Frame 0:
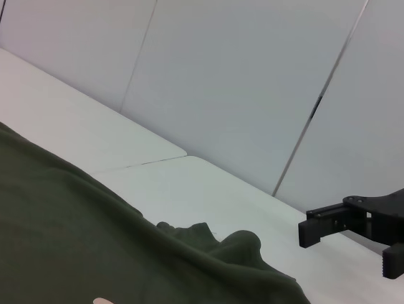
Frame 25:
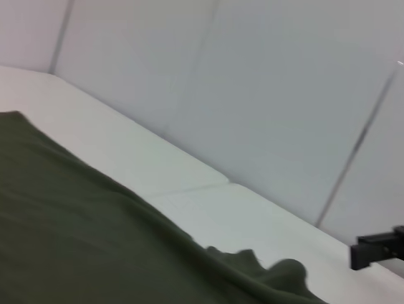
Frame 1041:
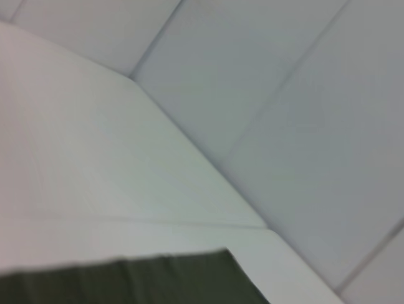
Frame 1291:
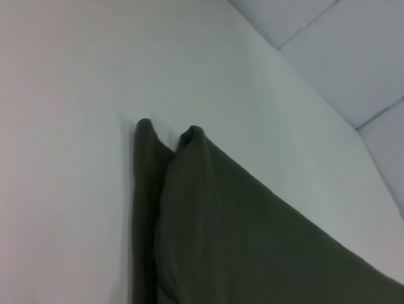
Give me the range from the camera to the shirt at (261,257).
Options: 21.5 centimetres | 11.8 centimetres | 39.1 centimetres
39.1 centimetres
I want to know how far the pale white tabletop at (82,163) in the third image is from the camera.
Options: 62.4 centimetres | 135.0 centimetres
62.4 centimetres
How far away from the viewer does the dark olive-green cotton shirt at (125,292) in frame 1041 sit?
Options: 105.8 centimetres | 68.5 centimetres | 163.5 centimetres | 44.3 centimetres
44.3 centimetres
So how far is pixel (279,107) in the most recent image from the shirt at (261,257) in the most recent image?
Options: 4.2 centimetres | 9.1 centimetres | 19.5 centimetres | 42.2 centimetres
42.2 centimetres
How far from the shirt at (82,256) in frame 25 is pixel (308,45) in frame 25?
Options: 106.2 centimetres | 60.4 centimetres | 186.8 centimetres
60.4 centimetres
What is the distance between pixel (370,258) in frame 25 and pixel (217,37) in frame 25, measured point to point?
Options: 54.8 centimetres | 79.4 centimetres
54.8 centimetres
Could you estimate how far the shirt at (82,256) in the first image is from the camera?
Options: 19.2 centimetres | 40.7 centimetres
40.7 centimetres
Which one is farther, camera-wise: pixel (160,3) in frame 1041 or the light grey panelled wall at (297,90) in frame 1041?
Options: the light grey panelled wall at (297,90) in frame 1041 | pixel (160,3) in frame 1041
pixel (160,3) in frame 1041
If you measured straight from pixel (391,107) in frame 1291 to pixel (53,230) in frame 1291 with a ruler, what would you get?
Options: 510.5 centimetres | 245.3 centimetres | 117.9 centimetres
117.9 centimetres
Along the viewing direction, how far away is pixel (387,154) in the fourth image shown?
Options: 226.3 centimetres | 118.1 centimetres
118.1 centimetres
